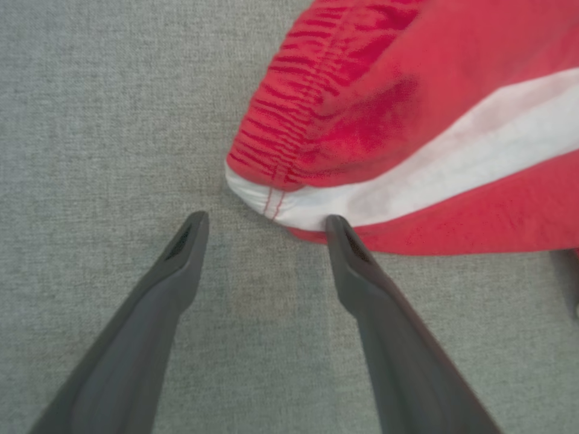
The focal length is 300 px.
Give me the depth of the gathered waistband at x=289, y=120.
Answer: Around 0.078 m.
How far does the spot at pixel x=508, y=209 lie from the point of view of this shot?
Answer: Around 0.134 m.
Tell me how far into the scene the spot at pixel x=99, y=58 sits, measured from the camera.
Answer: Around 0.109 m.
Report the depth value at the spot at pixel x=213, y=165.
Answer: Around 0.117 m.
